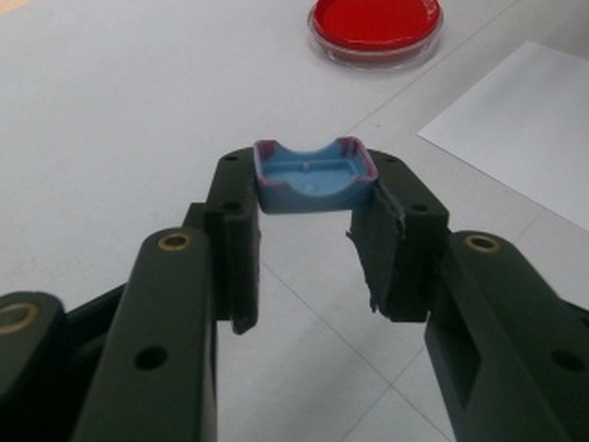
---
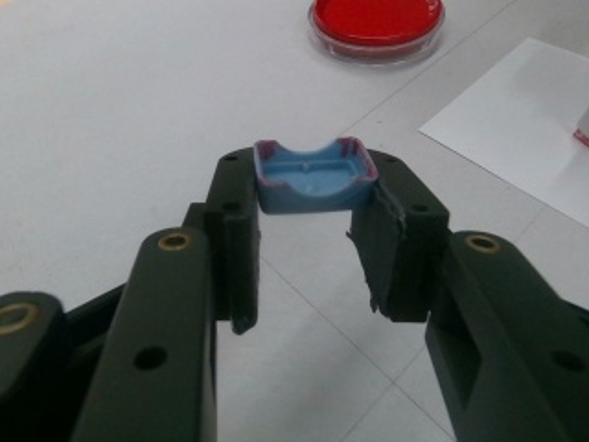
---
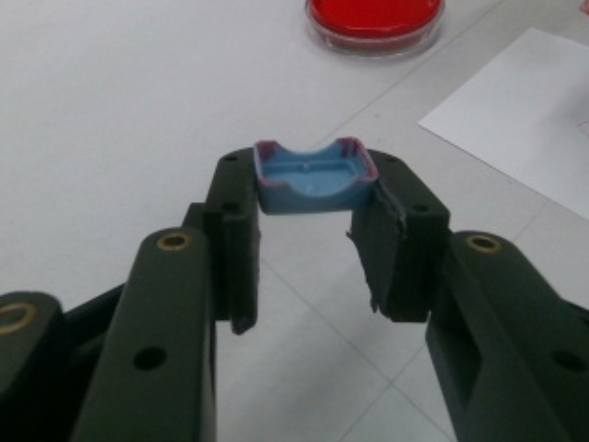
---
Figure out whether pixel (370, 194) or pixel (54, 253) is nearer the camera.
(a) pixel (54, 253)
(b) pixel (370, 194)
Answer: b
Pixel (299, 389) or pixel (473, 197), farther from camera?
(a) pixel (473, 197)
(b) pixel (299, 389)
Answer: a
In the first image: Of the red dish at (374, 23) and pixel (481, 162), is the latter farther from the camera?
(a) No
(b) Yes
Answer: a
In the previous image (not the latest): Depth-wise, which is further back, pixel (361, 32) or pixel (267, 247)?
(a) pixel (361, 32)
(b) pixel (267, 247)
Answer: a
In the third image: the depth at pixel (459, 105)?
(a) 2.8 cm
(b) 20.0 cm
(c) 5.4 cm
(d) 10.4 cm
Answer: b
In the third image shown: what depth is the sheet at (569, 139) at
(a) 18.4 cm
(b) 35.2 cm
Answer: a
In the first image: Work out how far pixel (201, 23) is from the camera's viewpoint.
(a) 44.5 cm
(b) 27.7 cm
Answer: b
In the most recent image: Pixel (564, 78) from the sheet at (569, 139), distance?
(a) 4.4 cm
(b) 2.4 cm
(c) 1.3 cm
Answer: a
